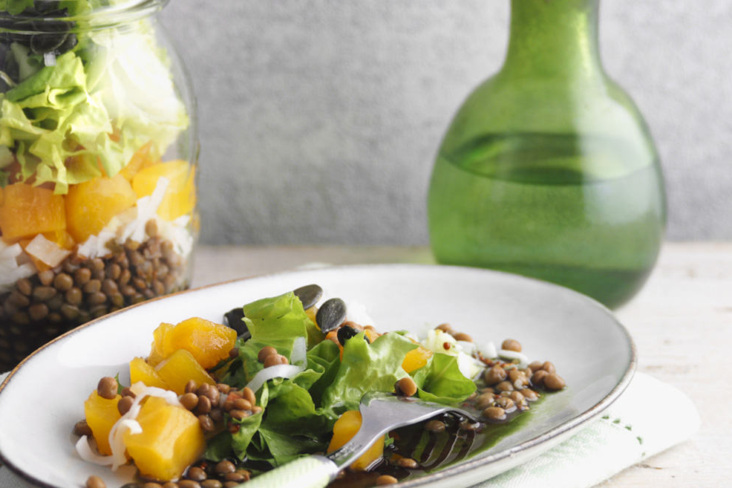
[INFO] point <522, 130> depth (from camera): 56.2 centimeters
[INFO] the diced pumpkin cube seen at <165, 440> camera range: 38.5 centimeters
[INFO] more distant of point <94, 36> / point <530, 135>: point <530, 135>
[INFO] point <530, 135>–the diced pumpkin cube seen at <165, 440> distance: 26.4 centimeters
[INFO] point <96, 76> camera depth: 46.1 centimeters
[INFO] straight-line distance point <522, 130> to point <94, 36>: 21.5 centimeters
